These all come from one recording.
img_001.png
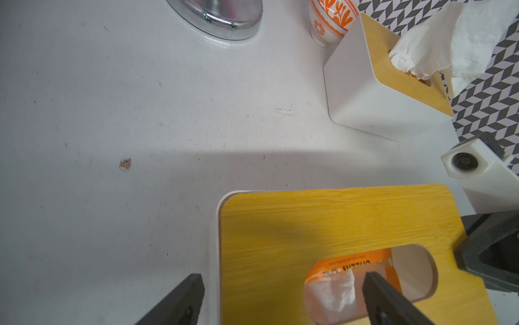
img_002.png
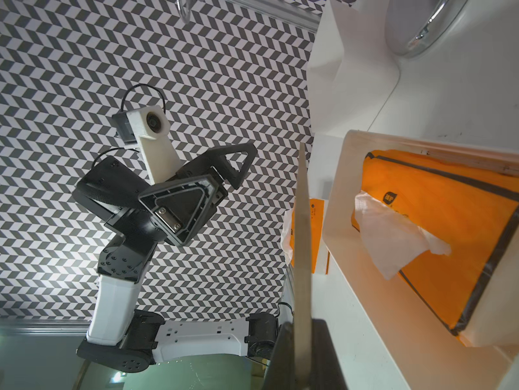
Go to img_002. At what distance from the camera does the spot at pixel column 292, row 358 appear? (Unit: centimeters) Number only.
6.6

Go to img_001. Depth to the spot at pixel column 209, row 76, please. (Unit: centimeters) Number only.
24.8

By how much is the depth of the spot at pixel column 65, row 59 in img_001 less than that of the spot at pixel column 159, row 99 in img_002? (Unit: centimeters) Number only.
45.2

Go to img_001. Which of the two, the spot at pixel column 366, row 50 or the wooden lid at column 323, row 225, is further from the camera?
spot at pixel column 366, row 50

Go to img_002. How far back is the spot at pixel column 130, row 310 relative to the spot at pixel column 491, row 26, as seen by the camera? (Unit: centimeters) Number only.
23.8

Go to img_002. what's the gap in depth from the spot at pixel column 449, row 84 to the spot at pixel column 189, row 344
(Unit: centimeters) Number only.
26.5

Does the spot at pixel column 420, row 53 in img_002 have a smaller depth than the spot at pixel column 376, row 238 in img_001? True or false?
false

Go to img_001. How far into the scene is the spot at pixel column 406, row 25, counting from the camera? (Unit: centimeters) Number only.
48.7

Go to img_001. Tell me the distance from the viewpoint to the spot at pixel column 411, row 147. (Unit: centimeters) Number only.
41.9

